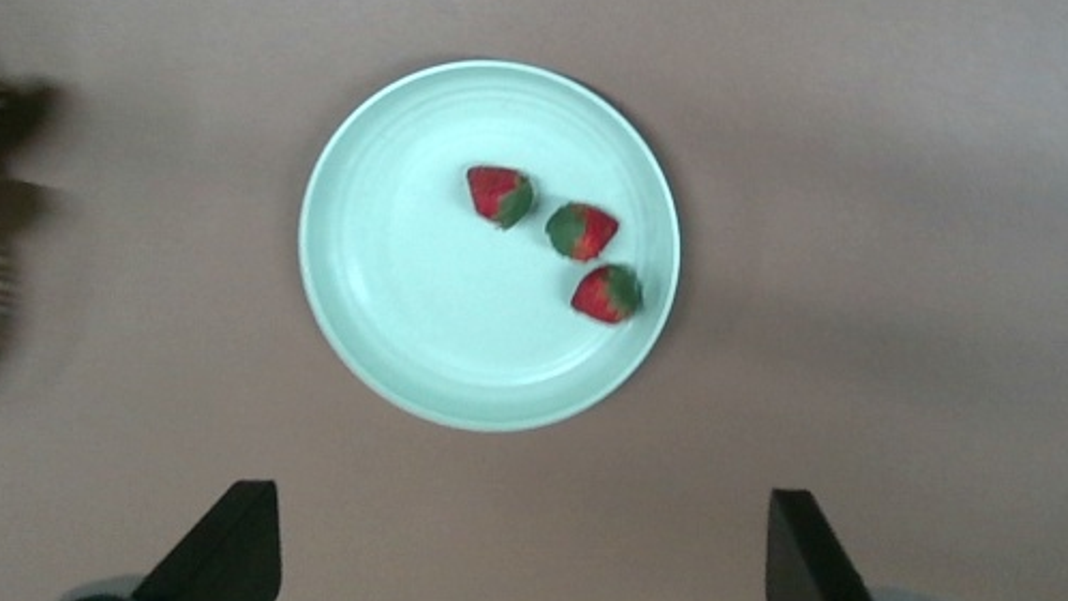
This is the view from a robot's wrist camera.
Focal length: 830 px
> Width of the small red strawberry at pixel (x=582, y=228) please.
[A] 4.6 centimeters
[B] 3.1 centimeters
[B] 3.1 centimeters
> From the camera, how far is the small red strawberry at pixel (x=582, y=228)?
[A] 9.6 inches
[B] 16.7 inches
[B] 16.7 inches
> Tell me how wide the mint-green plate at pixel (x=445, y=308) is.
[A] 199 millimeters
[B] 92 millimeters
[A] 199 millimeters
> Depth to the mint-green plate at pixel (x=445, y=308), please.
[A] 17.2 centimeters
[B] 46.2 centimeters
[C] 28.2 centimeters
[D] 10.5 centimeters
[B] 46.2 centimeters
